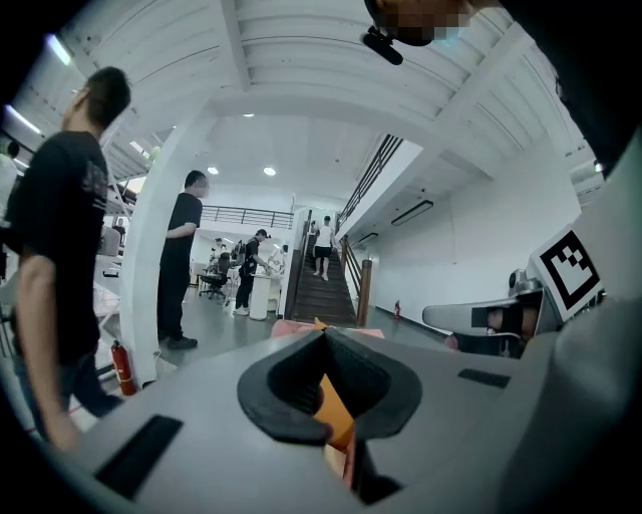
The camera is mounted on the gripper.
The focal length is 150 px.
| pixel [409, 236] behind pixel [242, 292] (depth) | 0.9 m. |
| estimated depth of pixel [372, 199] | 2.8 m. |
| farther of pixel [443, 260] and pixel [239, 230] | Pixel [239, 230]. |
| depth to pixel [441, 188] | 2.1 m. |
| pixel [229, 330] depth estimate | 1.7 m. |
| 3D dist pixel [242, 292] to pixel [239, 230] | 4.6 m. |
